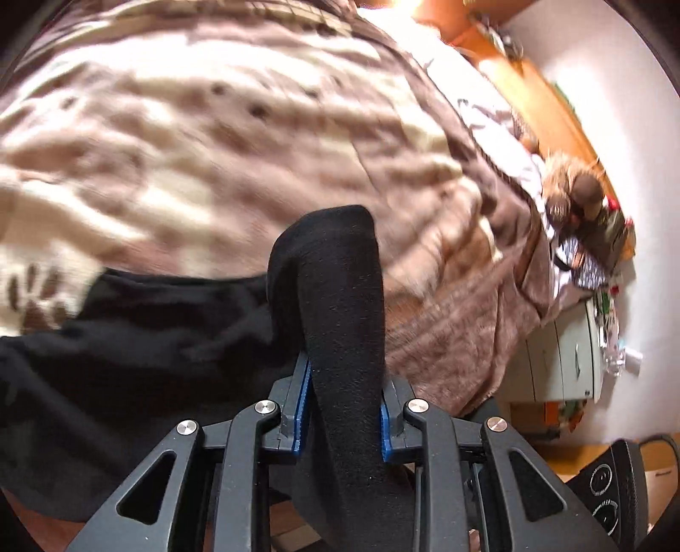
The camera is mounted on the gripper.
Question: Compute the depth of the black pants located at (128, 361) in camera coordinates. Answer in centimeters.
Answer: 16.5

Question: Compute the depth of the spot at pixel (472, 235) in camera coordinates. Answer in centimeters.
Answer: 50.4

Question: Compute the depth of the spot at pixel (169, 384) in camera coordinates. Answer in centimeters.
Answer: 18.9

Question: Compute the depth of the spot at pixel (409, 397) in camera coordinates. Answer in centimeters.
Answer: 9.0

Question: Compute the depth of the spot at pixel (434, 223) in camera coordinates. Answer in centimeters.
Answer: 45.3

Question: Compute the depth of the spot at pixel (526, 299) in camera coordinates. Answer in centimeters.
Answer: 53.3

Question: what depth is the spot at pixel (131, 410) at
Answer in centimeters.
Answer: 16.1

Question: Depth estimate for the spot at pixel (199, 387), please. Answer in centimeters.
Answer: 20.2

